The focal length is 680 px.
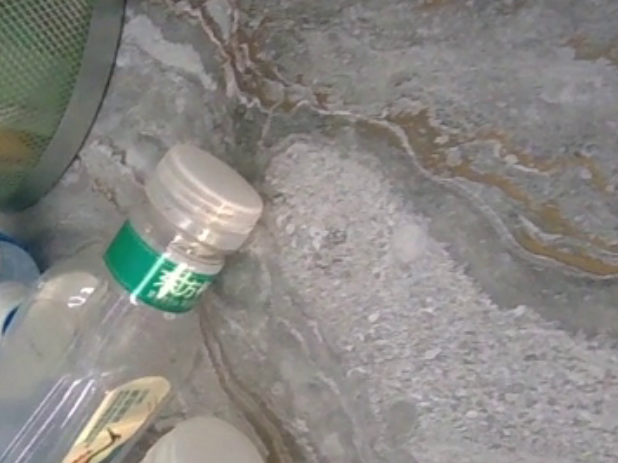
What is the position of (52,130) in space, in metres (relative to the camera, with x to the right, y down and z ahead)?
(-0.120, -0.047, 0.309)

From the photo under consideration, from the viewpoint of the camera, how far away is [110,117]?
315 mm

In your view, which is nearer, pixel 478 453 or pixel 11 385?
pixel 478 453

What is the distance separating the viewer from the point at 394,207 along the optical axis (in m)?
0.217

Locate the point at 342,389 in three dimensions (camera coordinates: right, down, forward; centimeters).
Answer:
(1.1, 5.2, 22.4)

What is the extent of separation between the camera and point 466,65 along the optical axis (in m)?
0.205

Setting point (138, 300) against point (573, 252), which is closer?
point (573, 252)

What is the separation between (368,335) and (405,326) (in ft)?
0.045

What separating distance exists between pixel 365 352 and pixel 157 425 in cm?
11.1

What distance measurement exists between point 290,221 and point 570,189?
0.311ft

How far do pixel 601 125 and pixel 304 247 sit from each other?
10.0cm

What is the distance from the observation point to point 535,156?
19.1cm

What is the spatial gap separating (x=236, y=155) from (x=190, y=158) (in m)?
0.034

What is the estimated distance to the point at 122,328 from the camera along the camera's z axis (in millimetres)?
230

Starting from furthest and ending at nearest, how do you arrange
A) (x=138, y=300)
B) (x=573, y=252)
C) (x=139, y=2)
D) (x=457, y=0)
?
(x=139, y=2) → (x=138, y=300) → (x=457, y=0) → (x=573, y=252)

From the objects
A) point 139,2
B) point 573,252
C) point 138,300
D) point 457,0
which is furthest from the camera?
point 139,2

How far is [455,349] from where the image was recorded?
20.1cm

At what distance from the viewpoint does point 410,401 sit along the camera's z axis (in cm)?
20.9

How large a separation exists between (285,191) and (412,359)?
0.248 feet

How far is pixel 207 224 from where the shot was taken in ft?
0.749

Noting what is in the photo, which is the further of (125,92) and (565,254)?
(125,92)

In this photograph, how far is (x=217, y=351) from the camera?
0.261 m

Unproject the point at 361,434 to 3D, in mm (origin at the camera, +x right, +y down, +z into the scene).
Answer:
(17, 66, 219)
